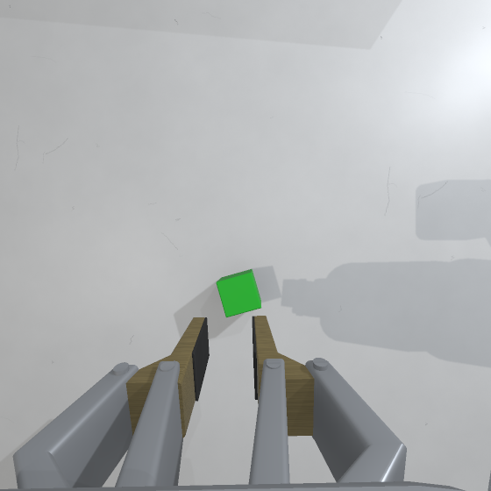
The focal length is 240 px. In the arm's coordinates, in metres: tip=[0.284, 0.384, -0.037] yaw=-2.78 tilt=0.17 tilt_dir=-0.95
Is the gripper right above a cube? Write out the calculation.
Cube: at (238, 293)
Going straight down, the gripper lands at: (238, 308)
Gap right in the image ~ 0.001 m
Gap up in the image ~ 0.010 m
Image right, in the arm's axes = (cos(yaw), sin(yaw)) = (cos(-2.78), sin(-2.78)) = (-0.935, -0.354)
Image up, in the arm's axes = (-sin(yaw), cos(yaw)) = (0.354, -0.935)
Move = gap right * image right + gap up * image up = 0.001 * (-0.935, -0.354) + 0.010 * (0.354, -0.935) = (0.003, -0.010) m
Goal = tip + move = (0.284, 0.384) + (0.003, -0.010) = (0.287, 0.374) m
Length of the move = sqrt(0.003**2 + (-0.010)**2) = 0.010 m
Lined up (within 0.02 m)? 0.010 < 0.02, so yes
